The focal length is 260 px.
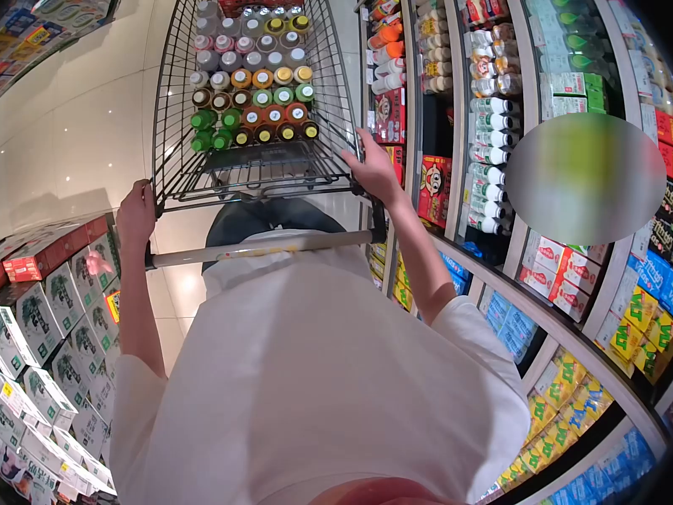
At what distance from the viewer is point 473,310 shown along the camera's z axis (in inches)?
12.93

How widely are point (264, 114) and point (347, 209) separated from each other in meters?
1.13

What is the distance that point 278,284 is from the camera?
0.35 m

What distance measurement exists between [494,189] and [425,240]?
356 mm

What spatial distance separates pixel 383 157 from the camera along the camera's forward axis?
492mm

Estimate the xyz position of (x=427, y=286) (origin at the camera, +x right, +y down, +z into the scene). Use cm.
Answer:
(16.4, 6.0, 44.4)

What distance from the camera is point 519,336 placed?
522mm

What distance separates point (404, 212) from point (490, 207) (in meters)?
0.37

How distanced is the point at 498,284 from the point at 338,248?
38.2 centimetres

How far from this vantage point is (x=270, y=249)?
0.48 meters

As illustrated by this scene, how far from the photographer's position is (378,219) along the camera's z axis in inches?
20.82

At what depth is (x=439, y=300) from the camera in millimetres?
435

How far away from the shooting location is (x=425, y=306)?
447 millimetres

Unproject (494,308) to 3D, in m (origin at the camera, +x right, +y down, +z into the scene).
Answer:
(0.444, 0.153, 0.617)

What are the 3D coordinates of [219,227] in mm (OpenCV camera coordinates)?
(-305, -66, 630)

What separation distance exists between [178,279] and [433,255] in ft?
4.60

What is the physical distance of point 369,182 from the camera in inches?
19.14
